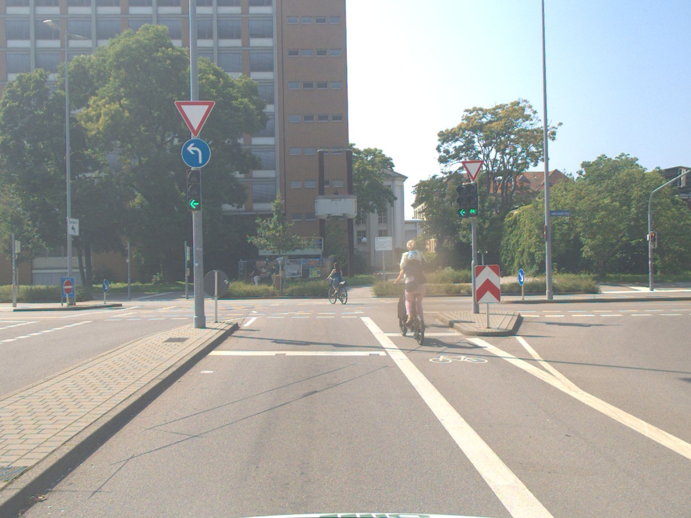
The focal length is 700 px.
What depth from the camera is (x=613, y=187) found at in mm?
44793

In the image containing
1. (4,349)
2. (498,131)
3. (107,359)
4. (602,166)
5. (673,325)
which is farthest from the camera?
(498,131)

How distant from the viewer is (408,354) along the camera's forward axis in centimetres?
1138

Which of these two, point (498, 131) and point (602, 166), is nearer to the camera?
point (602, 166)

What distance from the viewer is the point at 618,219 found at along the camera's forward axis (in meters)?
42.5

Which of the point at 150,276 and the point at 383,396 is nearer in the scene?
the point at 383,396

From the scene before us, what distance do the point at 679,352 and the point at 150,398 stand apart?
8681mm

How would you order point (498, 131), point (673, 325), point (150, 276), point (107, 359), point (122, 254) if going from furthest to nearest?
point (498, 131), point (150, 276), point (122, 254), point (673, 325), point (107, 359)

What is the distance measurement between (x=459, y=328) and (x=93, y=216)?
130ft

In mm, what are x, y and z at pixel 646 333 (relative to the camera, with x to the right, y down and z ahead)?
(6072, 1440, 14162)

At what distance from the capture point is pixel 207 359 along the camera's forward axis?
34.5 ft

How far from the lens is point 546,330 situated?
14.9 metres

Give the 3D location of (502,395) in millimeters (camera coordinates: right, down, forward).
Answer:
(1801, 1494, 8038)

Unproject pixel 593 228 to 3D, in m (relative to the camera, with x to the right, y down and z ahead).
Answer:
(15.53, -1.79, 43.86)

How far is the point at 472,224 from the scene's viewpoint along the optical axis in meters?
40.1

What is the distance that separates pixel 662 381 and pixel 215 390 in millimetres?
5569

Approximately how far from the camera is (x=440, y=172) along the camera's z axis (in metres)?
73.2

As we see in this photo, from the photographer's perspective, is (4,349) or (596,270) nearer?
(4,349)

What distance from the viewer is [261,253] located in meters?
52.8

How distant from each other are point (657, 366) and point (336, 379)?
15.7 ft

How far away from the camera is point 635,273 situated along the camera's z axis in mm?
53254

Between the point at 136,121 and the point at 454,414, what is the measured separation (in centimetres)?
4833

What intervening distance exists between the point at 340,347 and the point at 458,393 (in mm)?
4442
